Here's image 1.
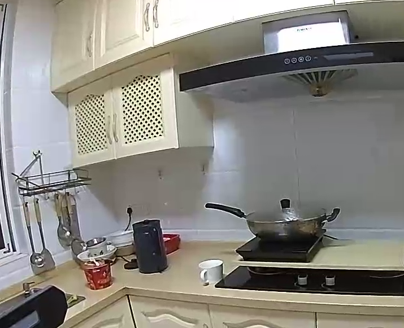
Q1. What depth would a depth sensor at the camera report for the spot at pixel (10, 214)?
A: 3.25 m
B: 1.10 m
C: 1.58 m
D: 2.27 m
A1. C

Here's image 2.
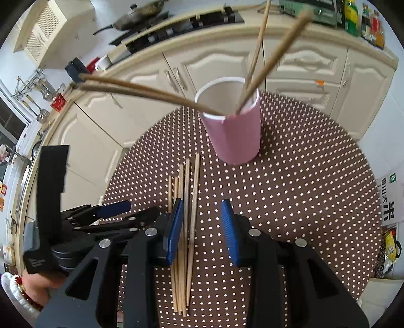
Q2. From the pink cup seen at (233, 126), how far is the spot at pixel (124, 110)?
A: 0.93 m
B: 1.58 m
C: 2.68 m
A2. A

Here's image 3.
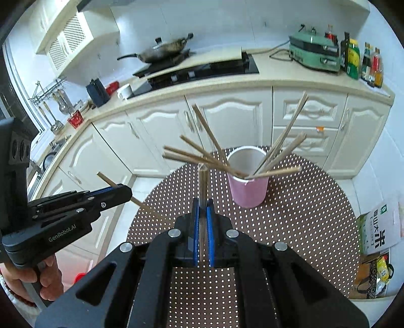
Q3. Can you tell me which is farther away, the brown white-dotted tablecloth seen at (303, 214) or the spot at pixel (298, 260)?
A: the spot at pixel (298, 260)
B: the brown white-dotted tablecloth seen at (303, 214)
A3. B

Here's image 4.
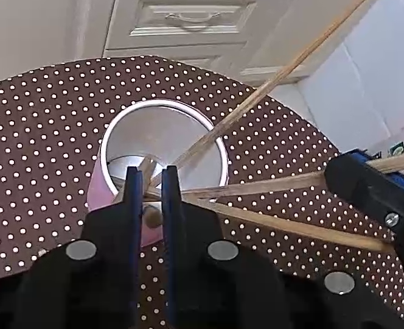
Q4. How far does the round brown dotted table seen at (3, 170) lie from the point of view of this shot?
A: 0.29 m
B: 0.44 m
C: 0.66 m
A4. A

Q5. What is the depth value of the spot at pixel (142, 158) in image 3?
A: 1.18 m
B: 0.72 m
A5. A

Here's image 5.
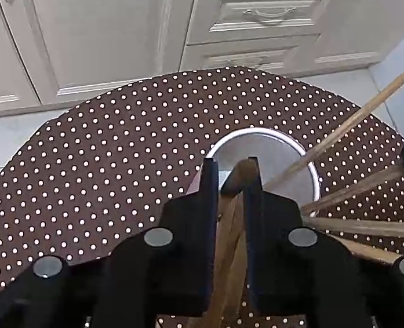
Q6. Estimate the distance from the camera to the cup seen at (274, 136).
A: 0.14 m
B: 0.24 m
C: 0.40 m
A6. B

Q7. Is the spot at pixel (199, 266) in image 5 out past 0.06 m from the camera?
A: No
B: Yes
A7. B

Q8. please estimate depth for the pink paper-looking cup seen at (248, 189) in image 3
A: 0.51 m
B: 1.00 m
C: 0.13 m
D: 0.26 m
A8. D

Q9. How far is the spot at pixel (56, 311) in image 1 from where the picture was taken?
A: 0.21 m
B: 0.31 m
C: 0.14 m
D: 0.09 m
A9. C

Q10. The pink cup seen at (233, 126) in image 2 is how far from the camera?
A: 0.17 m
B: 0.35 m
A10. A

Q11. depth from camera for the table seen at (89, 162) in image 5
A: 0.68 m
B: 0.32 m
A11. B

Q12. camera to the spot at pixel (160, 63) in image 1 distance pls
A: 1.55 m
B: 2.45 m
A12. A

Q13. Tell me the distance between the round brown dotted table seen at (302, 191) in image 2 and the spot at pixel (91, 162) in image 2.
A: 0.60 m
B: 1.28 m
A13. B

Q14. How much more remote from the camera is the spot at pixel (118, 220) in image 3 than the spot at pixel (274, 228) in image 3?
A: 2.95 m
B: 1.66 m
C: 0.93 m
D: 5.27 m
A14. C

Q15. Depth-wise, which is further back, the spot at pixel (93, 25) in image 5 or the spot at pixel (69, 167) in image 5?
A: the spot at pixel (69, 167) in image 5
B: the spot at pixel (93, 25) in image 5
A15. B

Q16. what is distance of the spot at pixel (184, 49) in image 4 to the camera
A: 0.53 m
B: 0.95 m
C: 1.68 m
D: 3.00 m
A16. B

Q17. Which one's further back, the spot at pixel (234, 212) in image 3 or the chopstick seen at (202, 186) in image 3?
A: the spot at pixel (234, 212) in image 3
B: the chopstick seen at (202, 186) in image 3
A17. A

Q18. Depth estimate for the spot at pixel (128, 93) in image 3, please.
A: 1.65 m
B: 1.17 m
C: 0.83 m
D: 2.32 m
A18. C

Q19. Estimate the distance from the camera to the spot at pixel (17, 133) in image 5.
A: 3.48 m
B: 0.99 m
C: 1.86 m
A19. B

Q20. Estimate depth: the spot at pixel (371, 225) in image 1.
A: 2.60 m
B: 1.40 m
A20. B

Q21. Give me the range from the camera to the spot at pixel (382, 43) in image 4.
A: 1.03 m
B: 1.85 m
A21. A

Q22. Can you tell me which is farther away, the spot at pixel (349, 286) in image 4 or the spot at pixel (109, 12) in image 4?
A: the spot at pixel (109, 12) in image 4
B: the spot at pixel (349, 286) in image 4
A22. A

